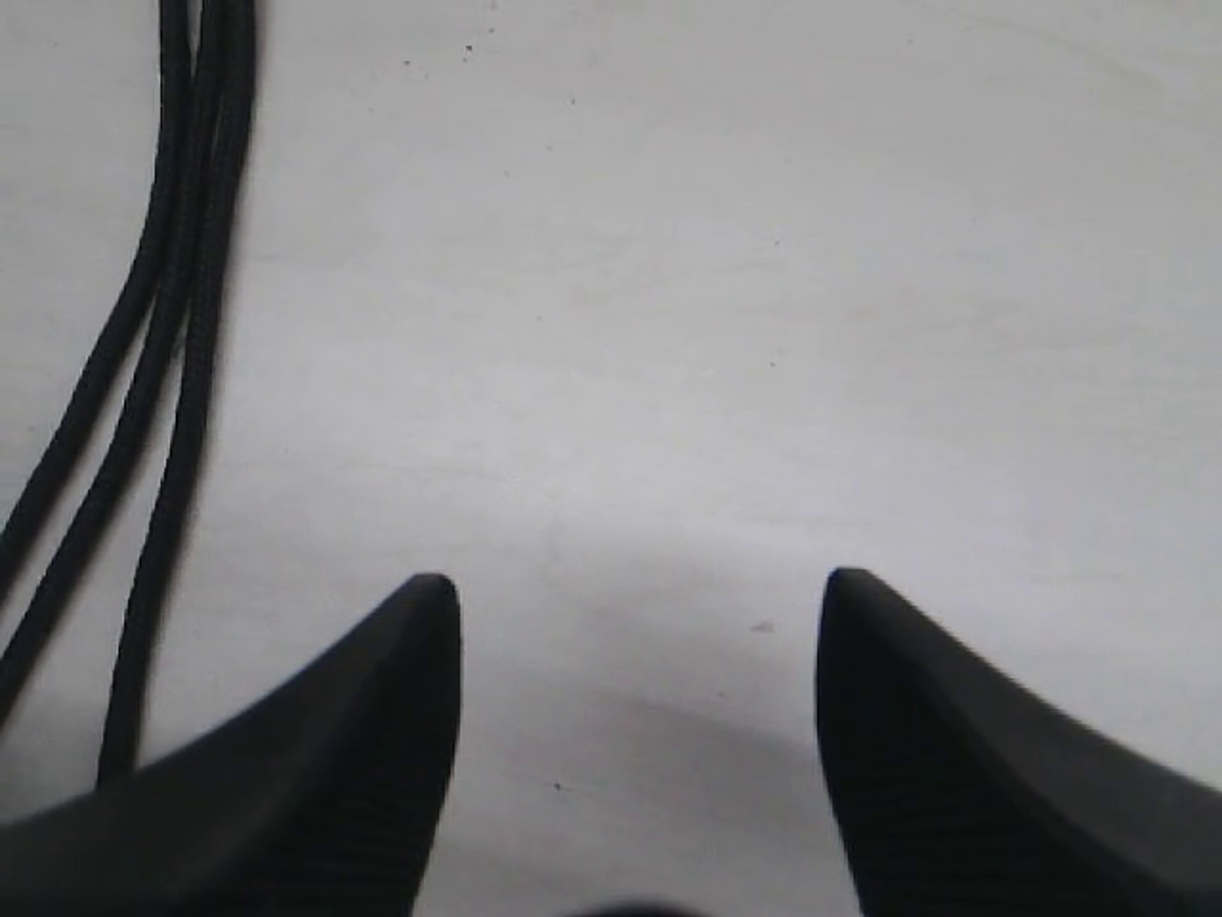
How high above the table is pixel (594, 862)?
0.0 centimetres.

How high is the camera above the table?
21.6 centimetres.

